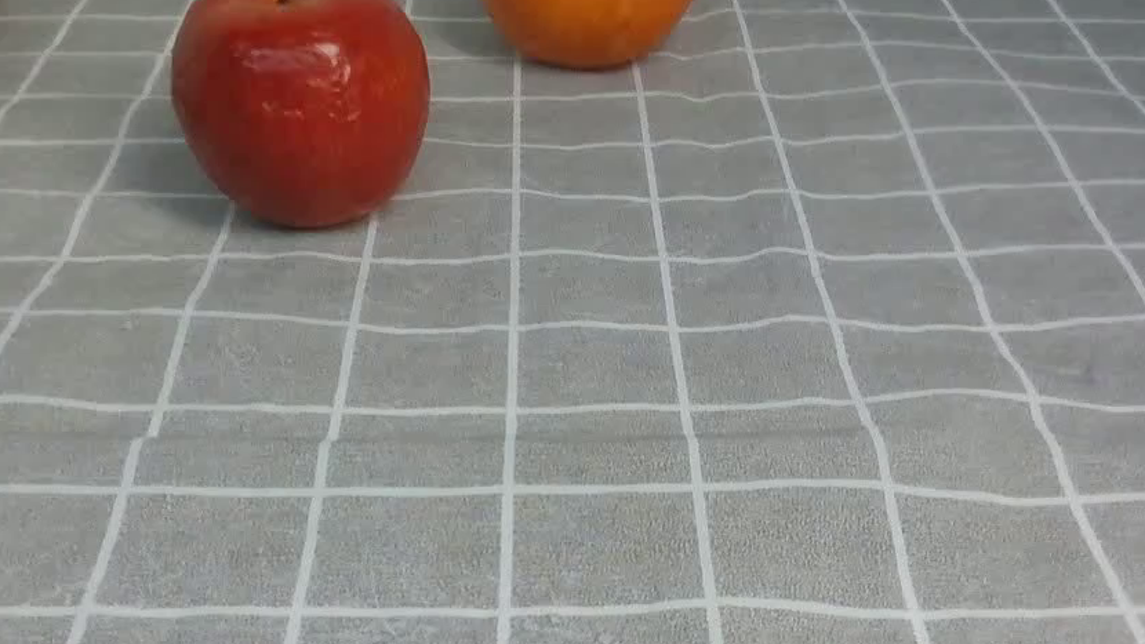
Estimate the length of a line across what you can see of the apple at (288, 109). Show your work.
Real size ≈ 8.0 cm
Opposite edges: (175, 109), (428, 109)
Size in pixels = 428 - 175 = 253 px
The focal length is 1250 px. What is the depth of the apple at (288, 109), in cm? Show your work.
Depth = focal length * real size / size in pixels = 1250 * 8.0 / 253 = 39.5 cm
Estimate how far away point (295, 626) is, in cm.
30.0
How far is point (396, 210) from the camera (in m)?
0.44
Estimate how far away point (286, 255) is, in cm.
42.3
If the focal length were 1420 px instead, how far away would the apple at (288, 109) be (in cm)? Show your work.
Depth = focal length * real size / size in pixels = 1420 * 8.0 / 253 = 44.9 cm
